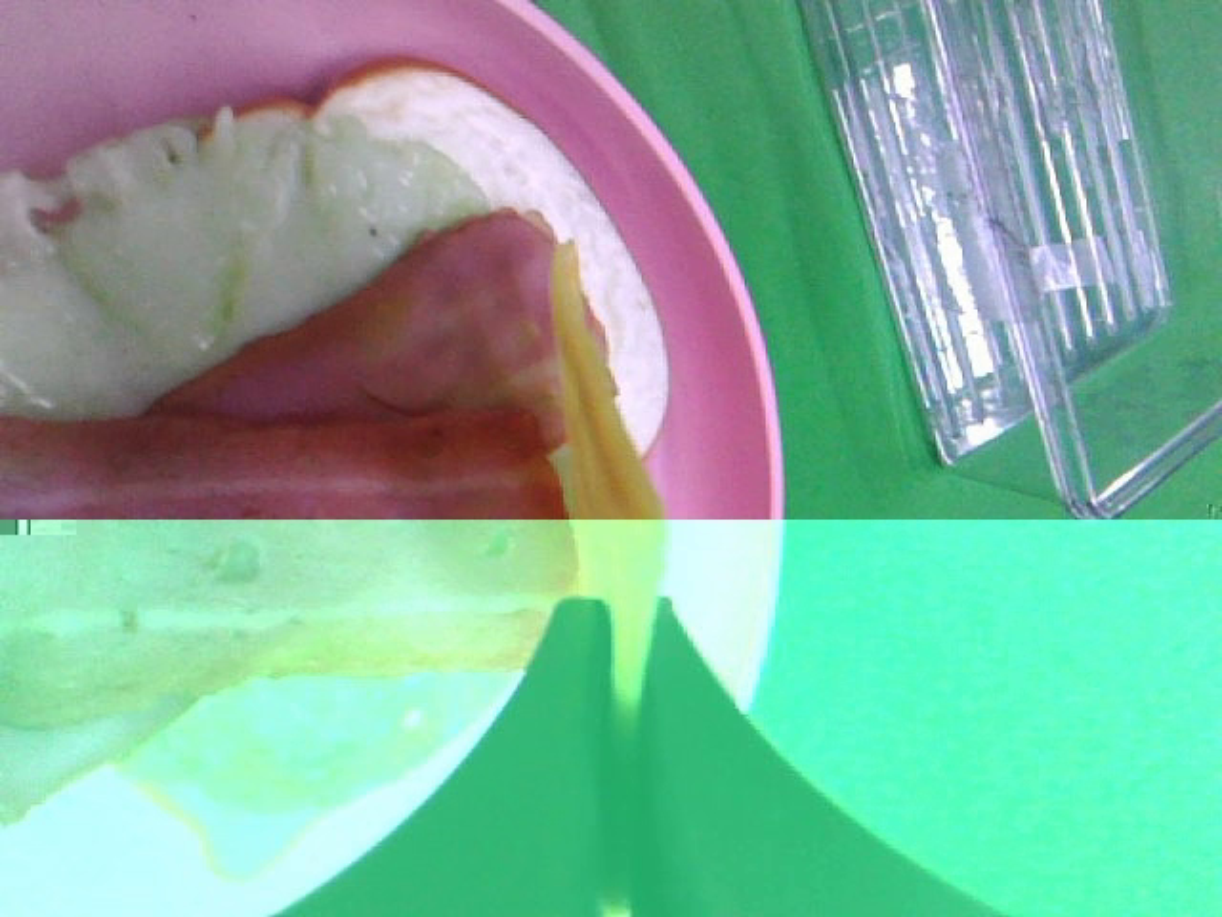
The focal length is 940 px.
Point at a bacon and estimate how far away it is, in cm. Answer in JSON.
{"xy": [451, 463], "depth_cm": 16.7}
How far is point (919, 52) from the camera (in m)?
0.222
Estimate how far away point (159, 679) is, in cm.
14.8
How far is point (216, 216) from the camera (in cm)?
15.1
